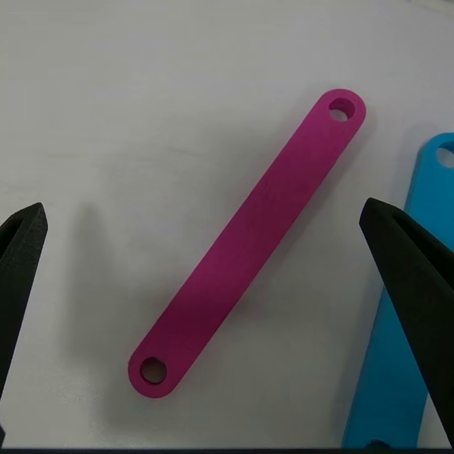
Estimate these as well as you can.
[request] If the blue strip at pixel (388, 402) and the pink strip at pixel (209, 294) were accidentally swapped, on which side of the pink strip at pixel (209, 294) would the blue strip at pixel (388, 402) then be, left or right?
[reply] Left
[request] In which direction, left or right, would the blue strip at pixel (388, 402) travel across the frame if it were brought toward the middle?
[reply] Left
